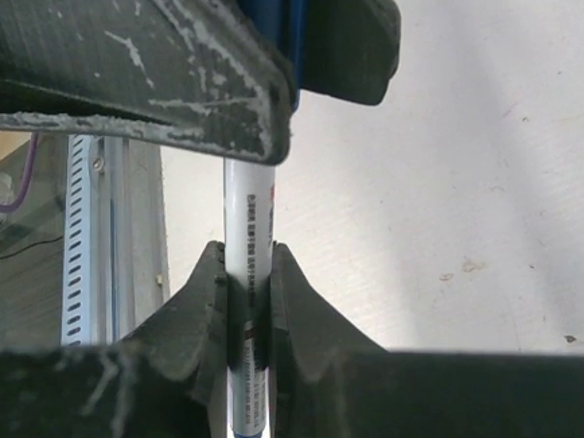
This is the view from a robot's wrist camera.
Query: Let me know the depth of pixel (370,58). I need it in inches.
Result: 3.4 inches
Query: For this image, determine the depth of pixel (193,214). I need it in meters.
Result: 0.384 meters
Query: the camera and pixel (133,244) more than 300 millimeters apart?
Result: yep
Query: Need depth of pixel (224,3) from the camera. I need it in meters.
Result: 0.066 meters
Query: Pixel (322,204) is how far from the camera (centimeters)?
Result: 32.7 centimeters
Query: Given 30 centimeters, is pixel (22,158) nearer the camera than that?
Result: nope
